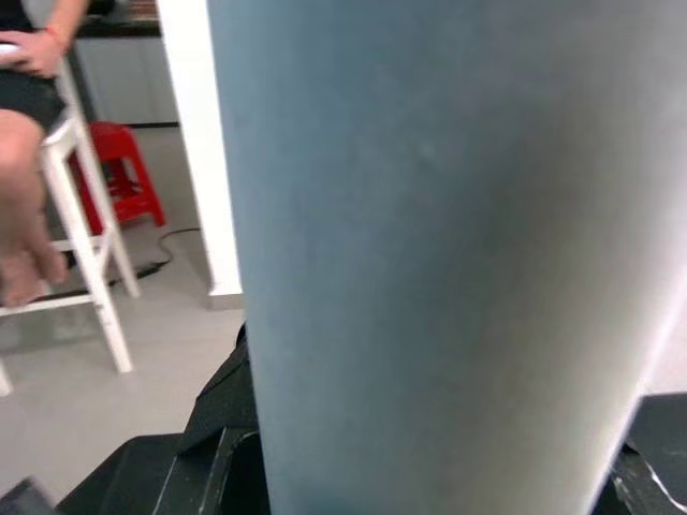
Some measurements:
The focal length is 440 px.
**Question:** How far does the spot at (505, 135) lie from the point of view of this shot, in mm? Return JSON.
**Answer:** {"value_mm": 50}

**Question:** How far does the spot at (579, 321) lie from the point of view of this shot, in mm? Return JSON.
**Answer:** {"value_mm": 58}

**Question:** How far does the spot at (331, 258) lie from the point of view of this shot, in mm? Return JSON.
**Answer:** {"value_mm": 59}

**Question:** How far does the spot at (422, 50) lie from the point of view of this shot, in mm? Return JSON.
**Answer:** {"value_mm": 49}

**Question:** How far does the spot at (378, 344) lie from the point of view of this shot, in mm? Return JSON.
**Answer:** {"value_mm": 61}

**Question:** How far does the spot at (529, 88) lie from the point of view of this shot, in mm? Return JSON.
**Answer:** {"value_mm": 49}

